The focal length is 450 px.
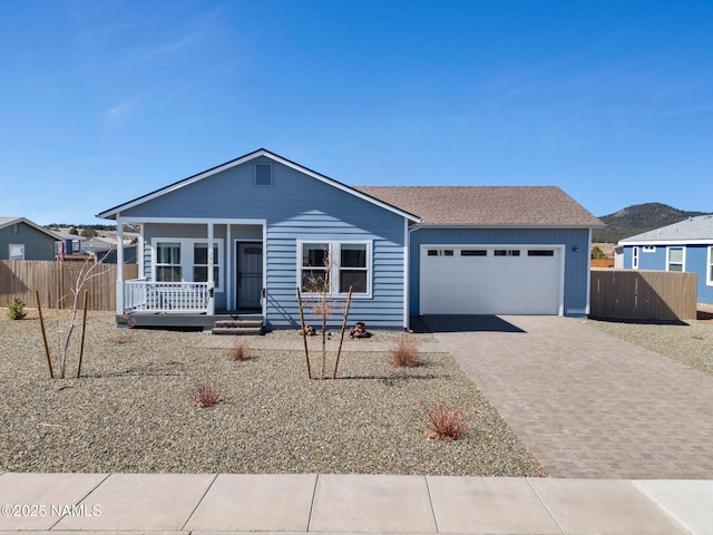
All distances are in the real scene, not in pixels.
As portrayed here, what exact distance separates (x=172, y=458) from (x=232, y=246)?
30.2 ft

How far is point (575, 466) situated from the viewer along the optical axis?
471 cm

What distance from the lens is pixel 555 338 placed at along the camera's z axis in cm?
1174

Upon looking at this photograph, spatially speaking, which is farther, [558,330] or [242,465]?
[558,330]

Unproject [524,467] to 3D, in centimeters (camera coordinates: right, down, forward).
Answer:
(174, 208, 467)

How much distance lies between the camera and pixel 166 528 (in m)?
3.57

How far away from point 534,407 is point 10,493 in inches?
244

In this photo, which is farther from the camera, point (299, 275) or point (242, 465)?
point (299, 275)

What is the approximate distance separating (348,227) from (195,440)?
8.02 m

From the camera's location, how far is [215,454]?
484 centimetres

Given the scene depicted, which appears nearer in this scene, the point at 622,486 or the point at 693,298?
the point at 622,486

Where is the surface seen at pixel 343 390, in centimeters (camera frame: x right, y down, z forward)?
(-20, 195, 711)

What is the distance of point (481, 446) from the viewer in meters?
5.13

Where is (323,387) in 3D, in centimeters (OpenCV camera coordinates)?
(-53, 194, 726)

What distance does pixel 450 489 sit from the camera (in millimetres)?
4184

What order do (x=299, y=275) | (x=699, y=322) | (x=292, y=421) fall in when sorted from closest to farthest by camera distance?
(x=292, y=421) < (x=299, y=275) < (x=699, y=322)

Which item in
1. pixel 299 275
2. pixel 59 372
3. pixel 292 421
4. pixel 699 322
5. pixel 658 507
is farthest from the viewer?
pixel 699 322

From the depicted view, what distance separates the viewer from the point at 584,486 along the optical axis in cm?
428

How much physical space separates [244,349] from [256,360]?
717mm

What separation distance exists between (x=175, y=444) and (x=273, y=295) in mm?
7474

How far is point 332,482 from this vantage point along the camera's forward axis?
169 inches

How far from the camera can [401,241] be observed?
12.4m

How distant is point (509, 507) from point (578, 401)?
3.47 meters
